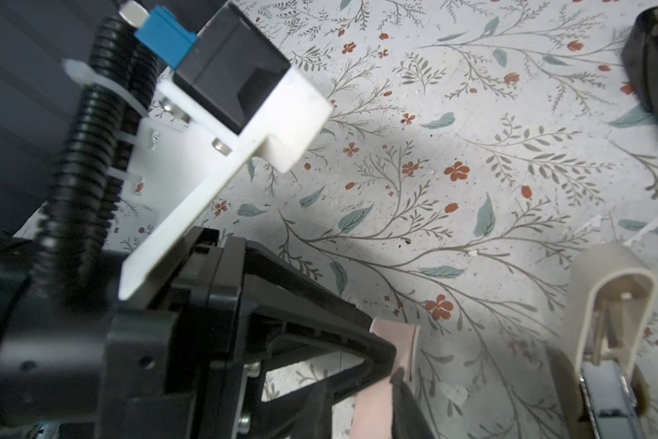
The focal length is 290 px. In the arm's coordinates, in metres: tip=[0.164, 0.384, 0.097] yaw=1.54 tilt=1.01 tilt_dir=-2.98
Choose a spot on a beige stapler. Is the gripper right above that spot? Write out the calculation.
Beige stapler: pixel (608, 294)
Spot straight below the gripper: (403, 402)
Error right in the image ~ 0.088 m
Error up in the image ~ 0.030 m
Image right, in the arm's axes = (cos(yaw), sin(yaw)) = (cos(1.54), sin(1.54)) = (0.031, 1.000)
Image up, in the arm's axes = (-sin(yaw), cos(yaw)) = (-1.000, 0.031)
Move = error right * image right + error up * image up = 0.088 * (0.031, 1.000) + 0.030 * (-1.000, 0.031) = (-0.027, 0.089) m
New position = tip + move = (0.164, 0.384) + (-0.027, 0.089) = (0.137, 0.473) m
Distance to move = sqrt((-0.027)**2 + 0.089**2) = 0.093 m
Lined up (within 0.02 m)? 0.093 >= 0.02, so no
